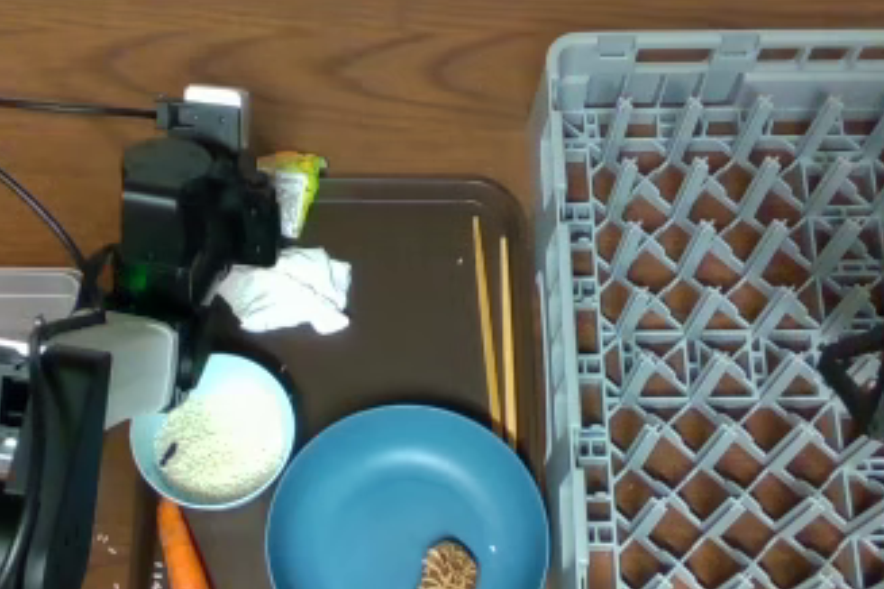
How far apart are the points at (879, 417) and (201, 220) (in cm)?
41.9
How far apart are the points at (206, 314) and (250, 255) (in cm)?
13.0
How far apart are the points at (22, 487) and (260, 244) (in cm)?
40.6
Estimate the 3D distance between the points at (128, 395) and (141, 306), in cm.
12.4
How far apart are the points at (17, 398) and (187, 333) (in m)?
0.22
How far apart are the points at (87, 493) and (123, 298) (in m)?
0.25
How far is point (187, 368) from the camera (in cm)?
76.4
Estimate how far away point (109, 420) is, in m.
0.66
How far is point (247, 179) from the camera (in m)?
0.88
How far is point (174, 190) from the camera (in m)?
0.75
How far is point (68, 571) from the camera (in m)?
0.56
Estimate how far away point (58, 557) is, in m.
0.54
